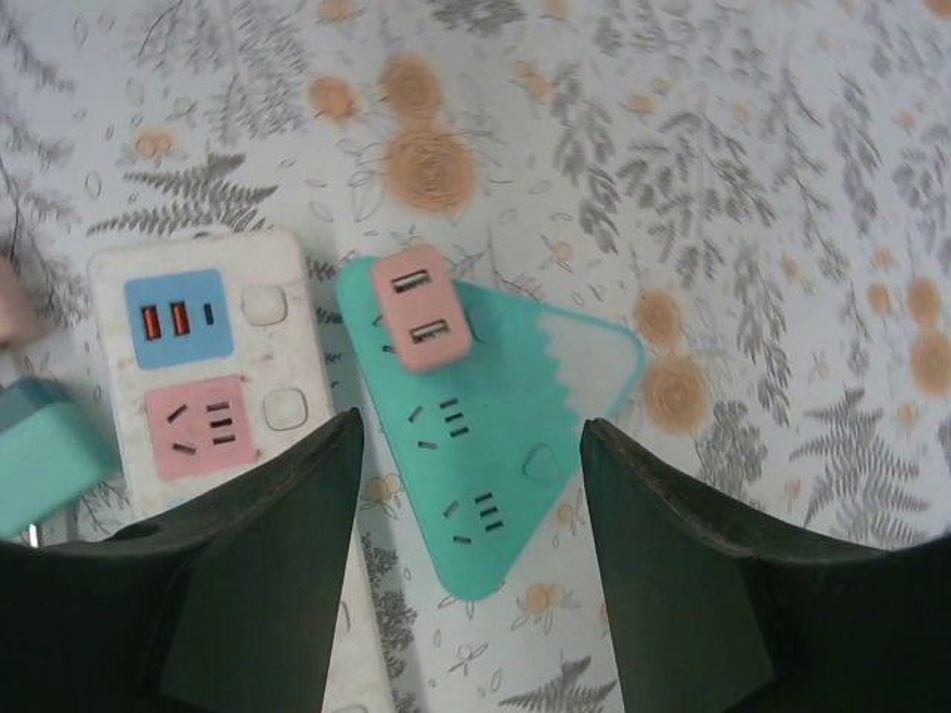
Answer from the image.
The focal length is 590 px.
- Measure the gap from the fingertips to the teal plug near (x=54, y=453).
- about 16.2 centimetres
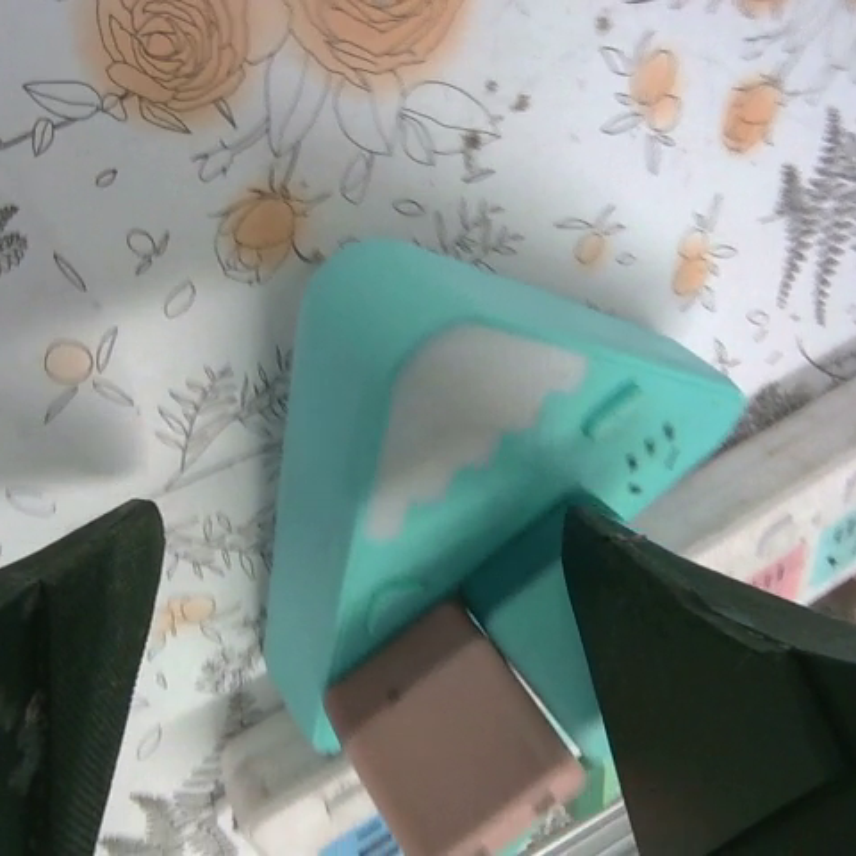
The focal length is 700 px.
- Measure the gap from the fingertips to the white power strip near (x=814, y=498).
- about 18.2 centimetres
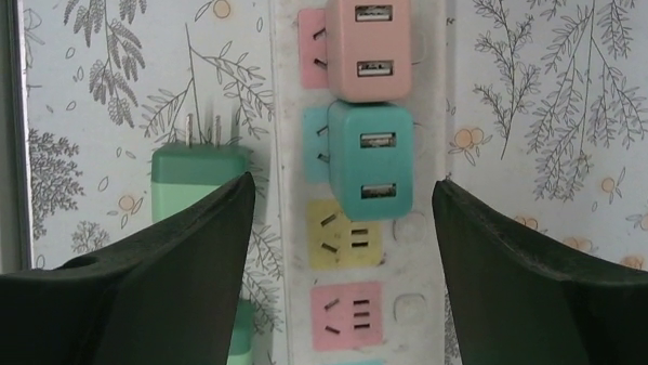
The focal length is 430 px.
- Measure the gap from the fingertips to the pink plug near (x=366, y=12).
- about 6.0 centimetres
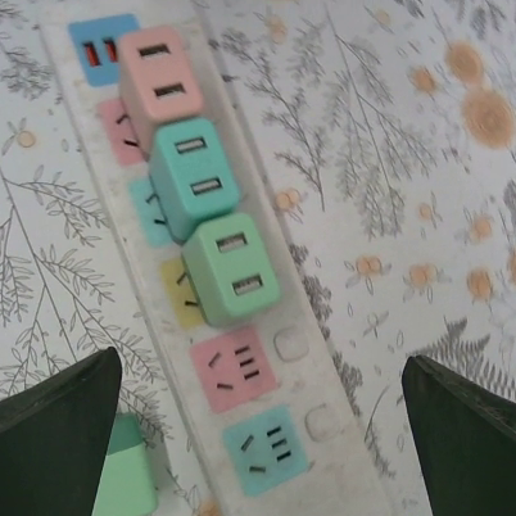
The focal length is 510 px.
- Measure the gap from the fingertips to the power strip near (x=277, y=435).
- about 10.3 centimetres
